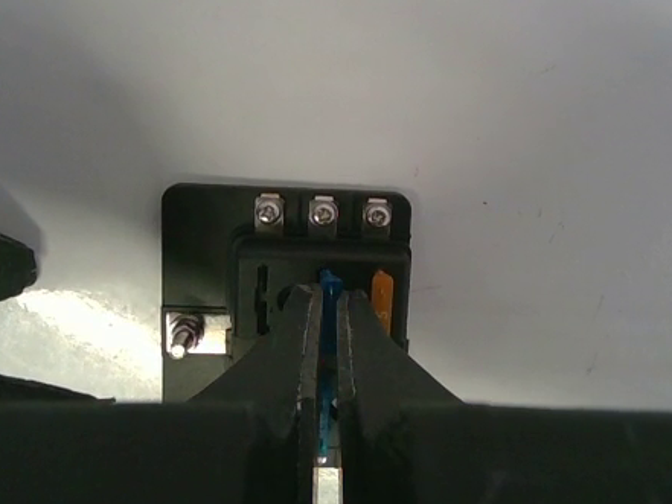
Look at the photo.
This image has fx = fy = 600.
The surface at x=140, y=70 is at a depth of 0.162 metres.
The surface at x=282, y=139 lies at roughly 0.168 metres from the camera.
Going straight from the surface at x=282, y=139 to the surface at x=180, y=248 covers 0.042 metres.
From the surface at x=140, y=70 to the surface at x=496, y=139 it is 0.101 metres.
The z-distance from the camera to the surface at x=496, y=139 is 0.171 metres.
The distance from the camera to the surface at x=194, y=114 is 0.165 metres.
